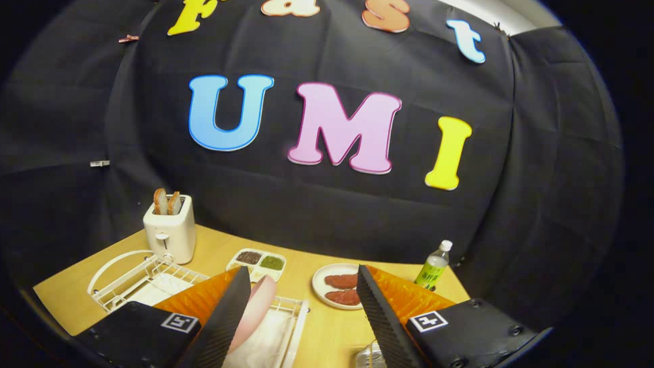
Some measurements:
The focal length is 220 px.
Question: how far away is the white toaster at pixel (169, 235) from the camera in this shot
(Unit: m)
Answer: 0.430 meters

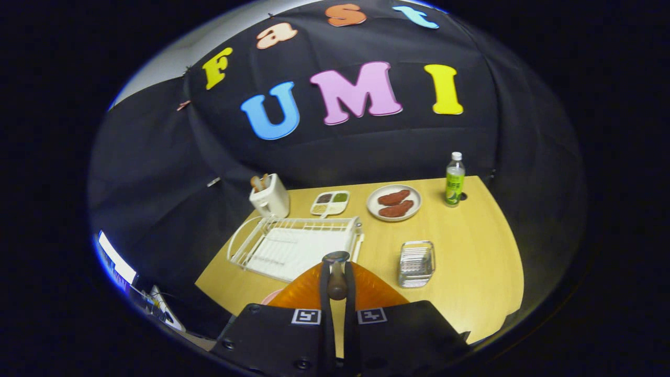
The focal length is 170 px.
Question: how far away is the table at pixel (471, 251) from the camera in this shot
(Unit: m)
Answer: 0.349 meters

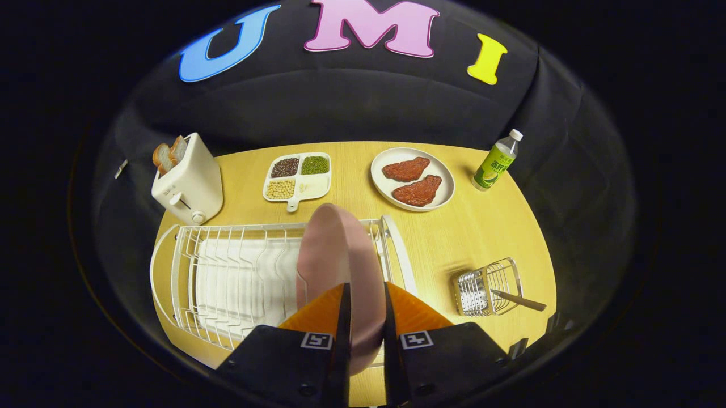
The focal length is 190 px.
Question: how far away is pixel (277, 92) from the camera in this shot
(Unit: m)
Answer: 0.357 meters

